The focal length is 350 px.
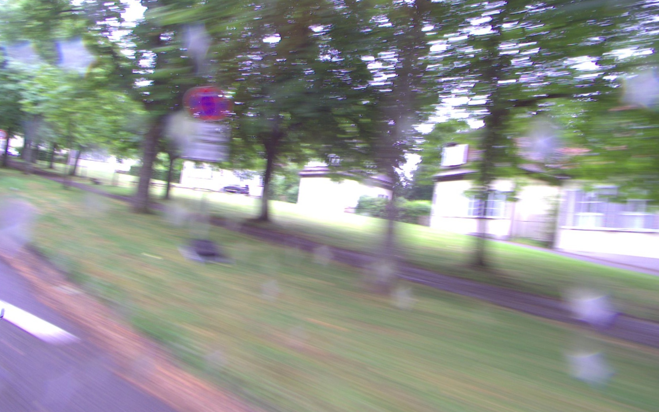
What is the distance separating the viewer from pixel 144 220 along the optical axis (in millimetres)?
10061

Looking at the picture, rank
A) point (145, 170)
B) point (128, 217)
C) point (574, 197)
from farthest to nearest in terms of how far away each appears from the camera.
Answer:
point (574, 197), point (145, 170), point (128, 217)

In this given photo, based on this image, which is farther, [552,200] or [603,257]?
[552,200]

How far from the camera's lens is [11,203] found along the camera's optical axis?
497 inches

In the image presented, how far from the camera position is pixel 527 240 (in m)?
20.1

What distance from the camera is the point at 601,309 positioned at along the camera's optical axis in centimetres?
647

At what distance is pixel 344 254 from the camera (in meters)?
9.24

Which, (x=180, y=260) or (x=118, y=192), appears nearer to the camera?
(x=180, y=260)

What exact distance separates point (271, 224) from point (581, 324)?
11.0m

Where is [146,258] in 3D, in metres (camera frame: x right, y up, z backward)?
(-3.03, -0.83, -5.83)

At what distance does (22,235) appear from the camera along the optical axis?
8.51 m

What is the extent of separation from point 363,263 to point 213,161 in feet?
12.7

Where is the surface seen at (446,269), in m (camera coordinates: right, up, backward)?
(2.94, -1.52, -8.67)

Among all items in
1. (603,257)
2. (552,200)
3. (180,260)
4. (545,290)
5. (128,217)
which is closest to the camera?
(180,260)

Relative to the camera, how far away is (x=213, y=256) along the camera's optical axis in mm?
6041

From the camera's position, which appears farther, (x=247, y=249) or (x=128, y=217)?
(x=128, y=217)

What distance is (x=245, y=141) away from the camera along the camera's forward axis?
18.5 metres

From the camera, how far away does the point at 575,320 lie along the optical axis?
5.36m

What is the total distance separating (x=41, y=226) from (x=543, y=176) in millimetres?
14262

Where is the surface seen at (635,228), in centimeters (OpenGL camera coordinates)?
(1248, -89, -1408)

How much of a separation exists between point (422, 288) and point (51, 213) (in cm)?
997

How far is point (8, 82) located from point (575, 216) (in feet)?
118

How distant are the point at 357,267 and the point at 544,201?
19.1m
